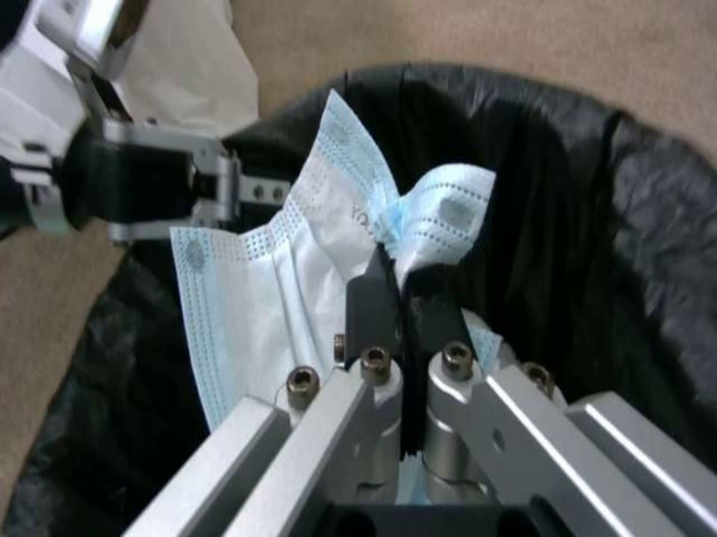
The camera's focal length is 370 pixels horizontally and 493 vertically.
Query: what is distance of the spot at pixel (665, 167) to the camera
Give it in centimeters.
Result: Close to 11.5 centimeters.
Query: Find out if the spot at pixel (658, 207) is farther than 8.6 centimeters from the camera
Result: yes
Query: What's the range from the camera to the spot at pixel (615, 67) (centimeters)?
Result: Around 74.6 centimeters.
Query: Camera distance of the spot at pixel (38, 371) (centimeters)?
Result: About 57.8 centimeters from the camera.
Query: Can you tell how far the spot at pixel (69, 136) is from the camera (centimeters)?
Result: Roughly 15.7 centimeters.
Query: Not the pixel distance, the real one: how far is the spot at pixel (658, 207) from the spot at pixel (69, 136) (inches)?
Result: Somewhere around 8.9 inches.
